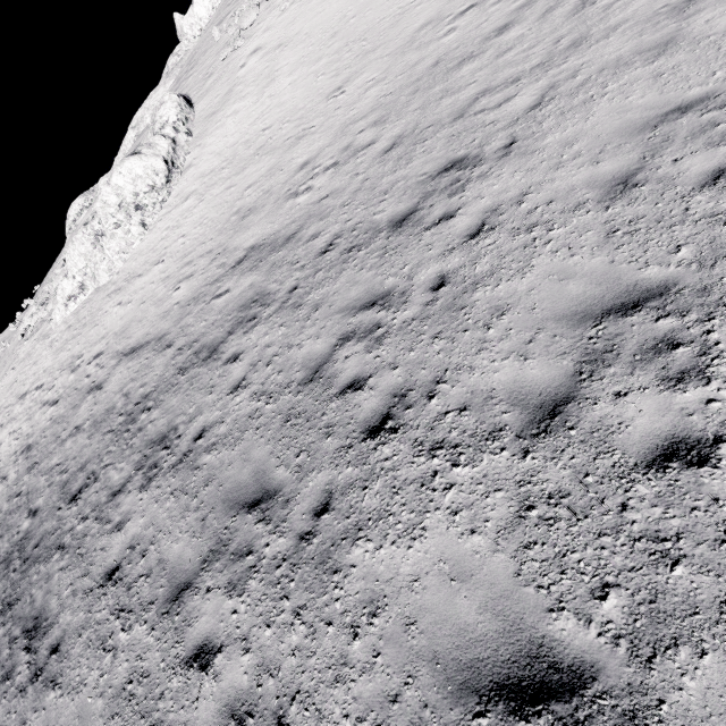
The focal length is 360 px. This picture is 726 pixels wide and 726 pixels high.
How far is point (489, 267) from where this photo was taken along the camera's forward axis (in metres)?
6.03

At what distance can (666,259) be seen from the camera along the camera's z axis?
4527 mm

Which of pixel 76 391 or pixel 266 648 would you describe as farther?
pixel 76 391

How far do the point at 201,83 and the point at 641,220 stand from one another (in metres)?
28.8

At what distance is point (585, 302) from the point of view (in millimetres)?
4734

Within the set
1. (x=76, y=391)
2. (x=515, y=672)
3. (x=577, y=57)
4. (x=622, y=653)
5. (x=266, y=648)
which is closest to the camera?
(x=622, y=653)

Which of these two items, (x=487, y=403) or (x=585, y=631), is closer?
(x=585, y=631)

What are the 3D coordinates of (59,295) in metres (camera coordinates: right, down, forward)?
(-17.63, -3.92, 21.09)

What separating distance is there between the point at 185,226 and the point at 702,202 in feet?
61.1

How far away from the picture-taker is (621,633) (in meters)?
2.82

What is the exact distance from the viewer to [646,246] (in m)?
4.77

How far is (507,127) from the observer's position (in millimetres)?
8266

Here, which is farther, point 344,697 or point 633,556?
point 344,697

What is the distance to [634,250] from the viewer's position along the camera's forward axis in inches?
190

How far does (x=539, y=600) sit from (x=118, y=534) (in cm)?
776

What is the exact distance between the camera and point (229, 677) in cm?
423

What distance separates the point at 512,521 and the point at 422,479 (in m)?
1.10

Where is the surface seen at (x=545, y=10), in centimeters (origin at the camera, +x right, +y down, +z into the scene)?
(521, -1008, 1039)

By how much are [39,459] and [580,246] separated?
1760cm

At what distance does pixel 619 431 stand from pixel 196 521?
20.7 feet

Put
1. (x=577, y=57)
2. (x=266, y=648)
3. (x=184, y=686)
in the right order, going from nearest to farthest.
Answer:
(x=266, y=648) → (x=184, y=686) → (x=577, y=57)

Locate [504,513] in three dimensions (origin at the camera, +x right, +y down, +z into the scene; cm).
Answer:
(146, 155, 375)

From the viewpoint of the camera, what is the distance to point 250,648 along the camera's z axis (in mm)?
4301
